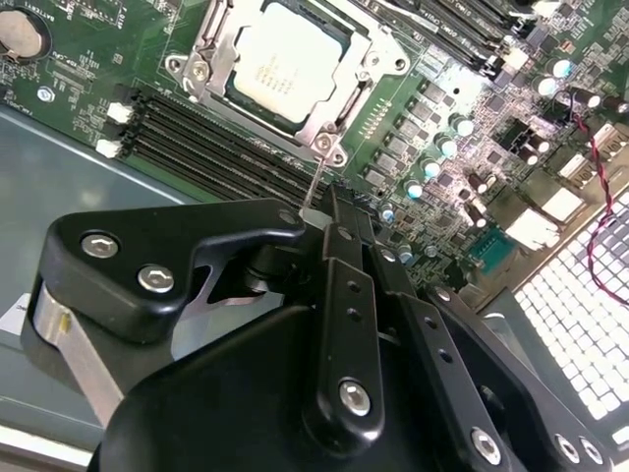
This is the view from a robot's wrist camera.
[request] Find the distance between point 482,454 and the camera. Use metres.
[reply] ~0.062 m
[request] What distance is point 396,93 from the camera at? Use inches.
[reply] ~7.7 in
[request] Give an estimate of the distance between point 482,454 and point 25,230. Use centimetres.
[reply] ~17.0 cm
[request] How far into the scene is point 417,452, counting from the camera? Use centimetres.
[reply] ~6.6 cm
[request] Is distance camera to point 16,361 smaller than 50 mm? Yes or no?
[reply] no
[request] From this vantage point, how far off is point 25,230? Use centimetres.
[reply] ~15.1 cm
